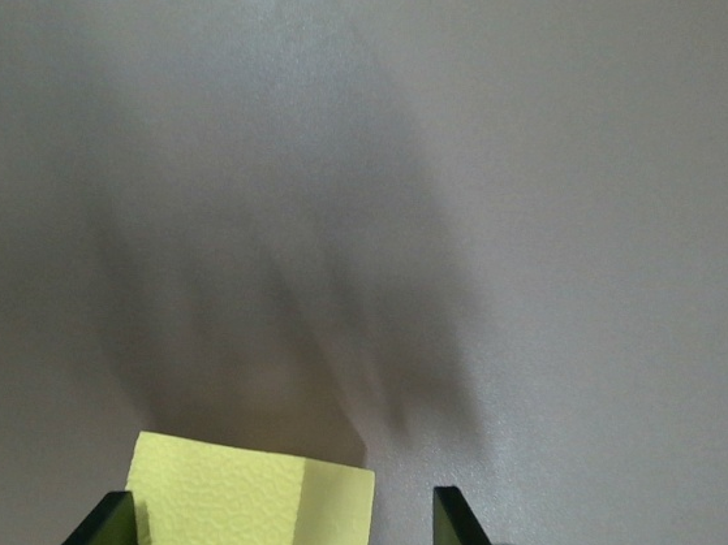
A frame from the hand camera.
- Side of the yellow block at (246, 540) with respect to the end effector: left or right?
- Left.
